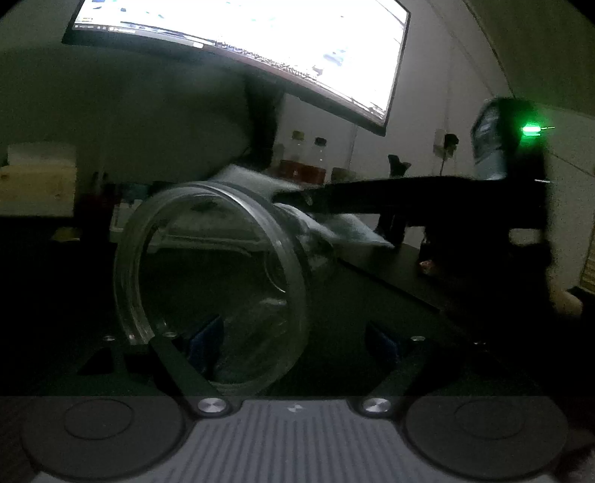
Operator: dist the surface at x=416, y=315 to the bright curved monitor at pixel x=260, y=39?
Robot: Just about 0.461 metres.
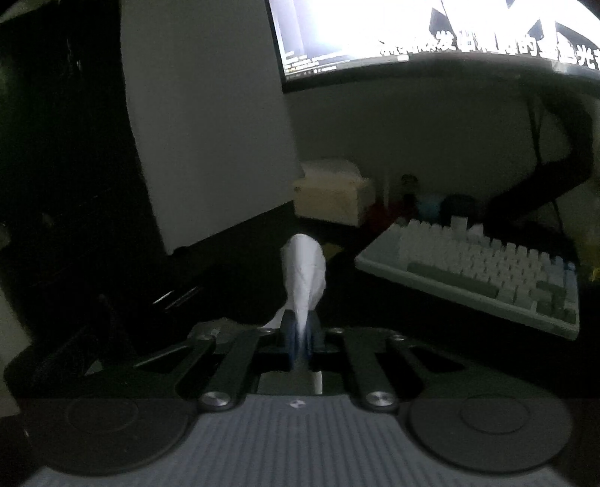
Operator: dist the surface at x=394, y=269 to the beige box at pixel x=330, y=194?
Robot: Just about 0.217 metres.
